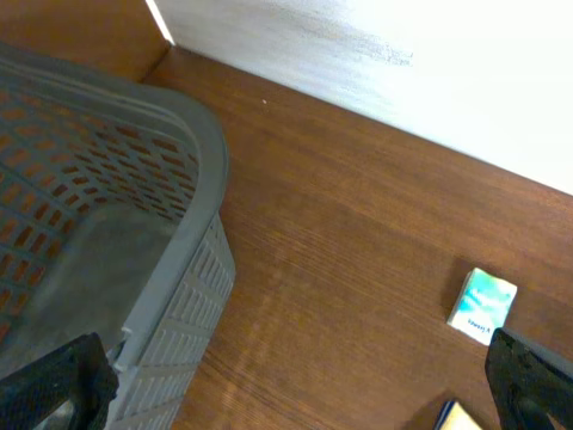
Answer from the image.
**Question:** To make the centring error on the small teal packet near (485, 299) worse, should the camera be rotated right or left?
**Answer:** left

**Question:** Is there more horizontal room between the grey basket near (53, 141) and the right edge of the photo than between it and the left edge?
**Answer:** yes

